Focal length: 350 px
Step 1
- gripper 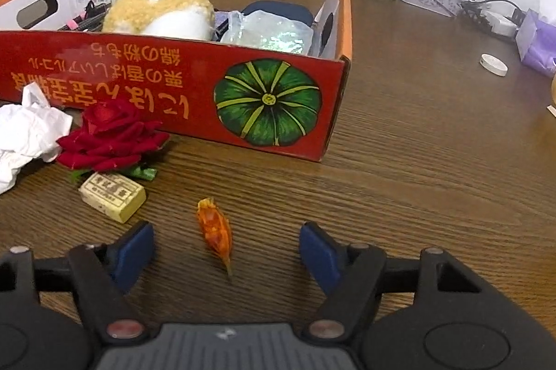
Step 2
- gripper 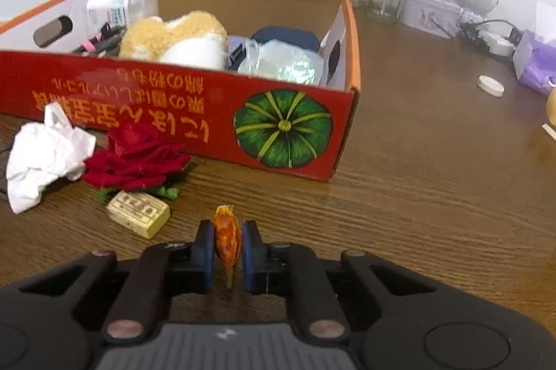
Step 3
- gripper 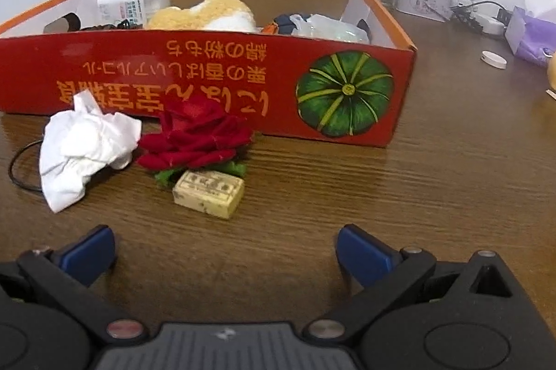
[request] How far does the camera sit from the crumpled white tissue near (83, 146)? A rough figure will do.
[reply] 0.18 meters.
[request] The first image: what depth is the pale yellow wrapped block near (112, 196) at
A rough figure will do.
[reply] 0.17 meters.
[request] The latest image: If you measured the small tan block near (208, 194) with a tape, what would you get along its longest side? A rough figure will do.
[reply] It's about 0.03 meters long.
